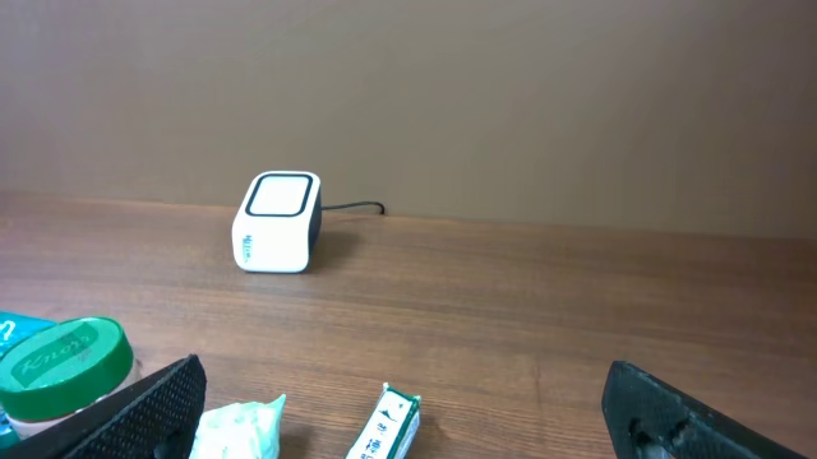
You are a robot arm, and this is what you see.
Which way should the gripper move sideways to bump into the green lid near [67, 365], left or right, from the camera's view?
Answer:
left
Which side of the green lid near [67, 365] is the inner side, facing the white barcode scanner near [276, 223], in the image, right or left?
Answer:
right
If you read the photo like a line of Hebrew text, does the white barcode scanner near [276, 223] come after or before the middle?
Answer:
after
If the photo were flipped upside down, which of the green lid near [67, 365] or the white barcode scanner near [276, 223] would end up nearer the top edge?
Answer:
the green lid
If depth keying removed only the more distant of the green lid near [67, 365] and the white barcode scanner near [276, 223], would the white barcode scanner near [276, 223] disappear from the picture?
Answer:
yes
